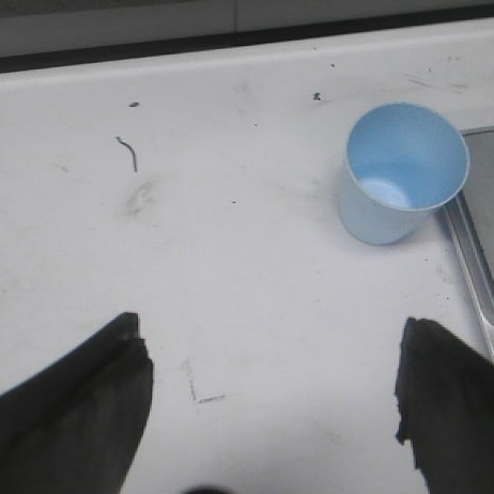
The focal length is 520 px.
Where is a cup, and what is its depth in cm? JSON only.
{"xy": [406, 165], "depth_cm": 37.7}
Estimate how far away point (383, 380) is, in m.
0.344
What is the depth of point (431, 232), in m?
0.390
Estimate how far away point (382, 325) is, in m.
0.359
